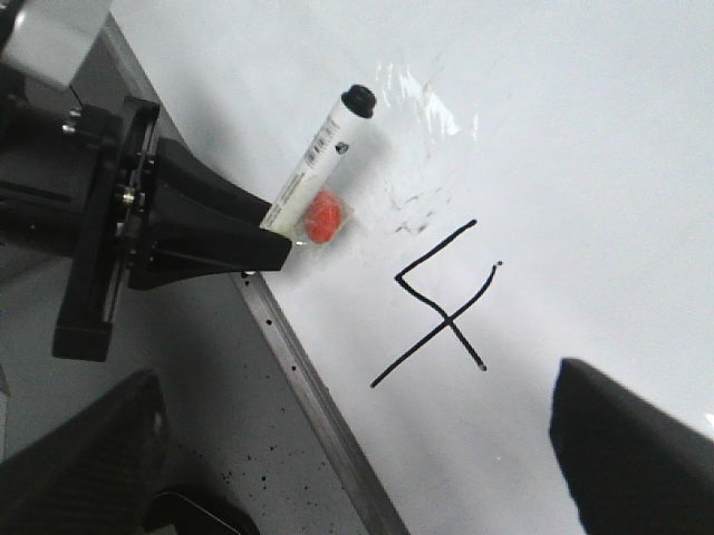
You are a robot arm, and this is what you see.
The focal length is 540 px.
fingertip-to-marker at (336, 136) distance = 150 millimetres
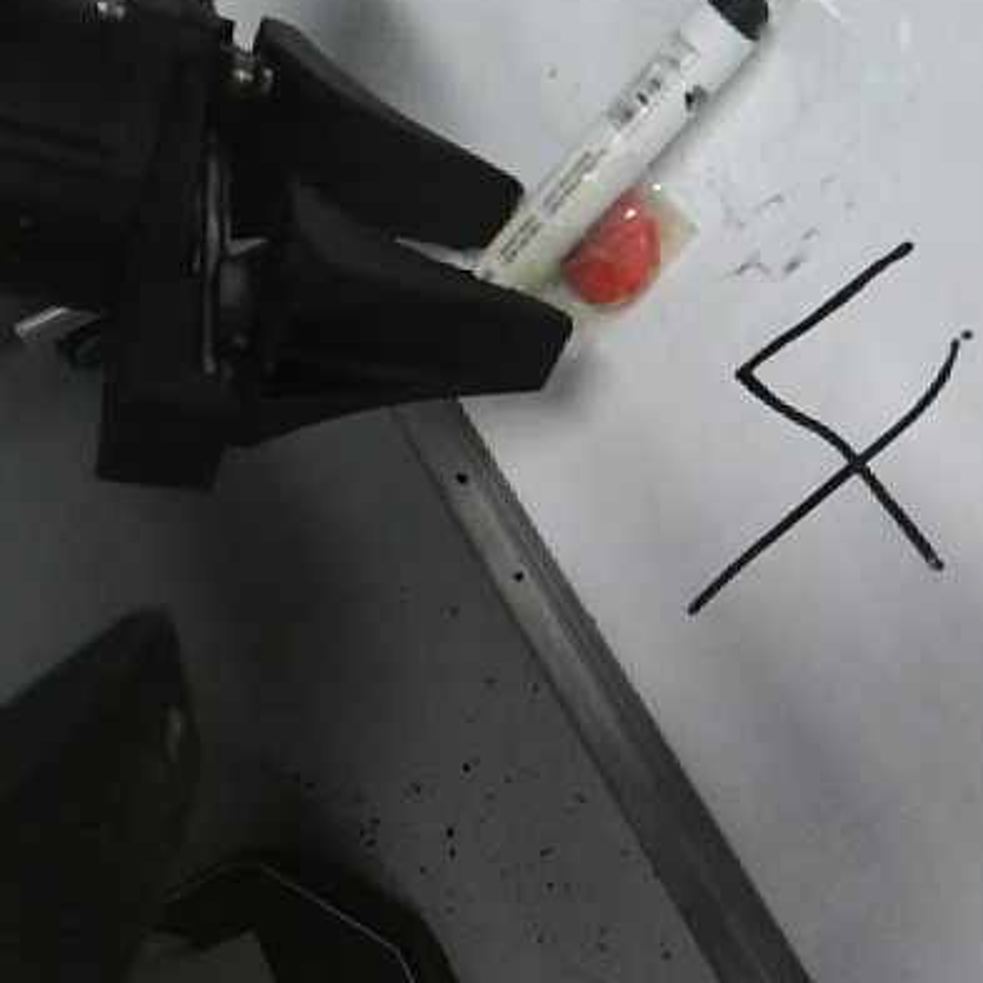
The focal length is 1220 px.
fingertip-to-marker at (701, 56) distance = 180 millimetres
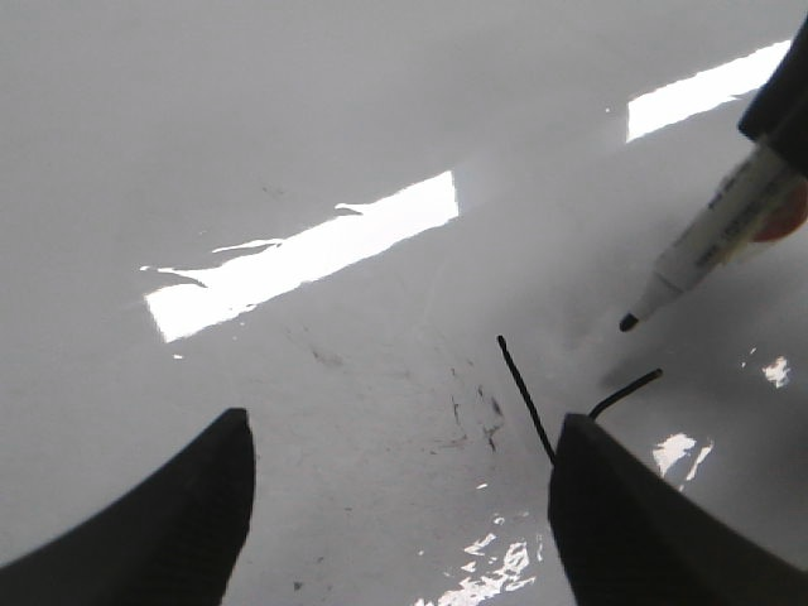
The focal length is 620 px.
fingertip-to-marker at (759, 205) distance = 142 millimetres
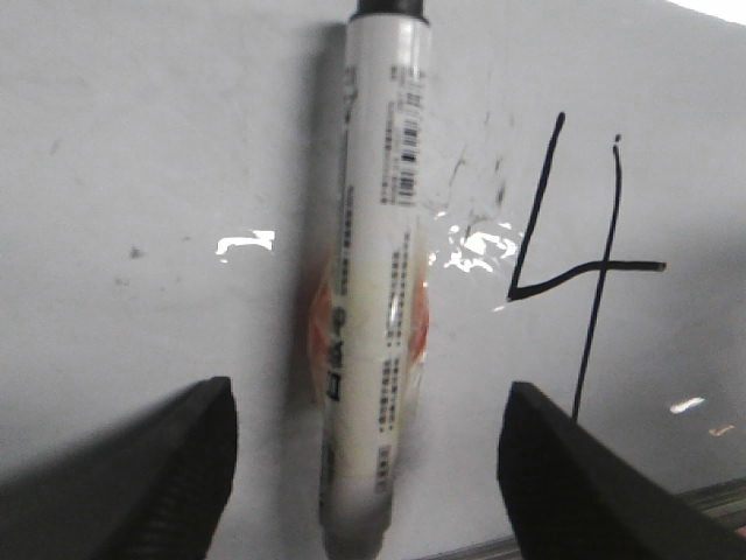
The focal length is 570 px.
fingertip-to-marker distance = 35 millimetres
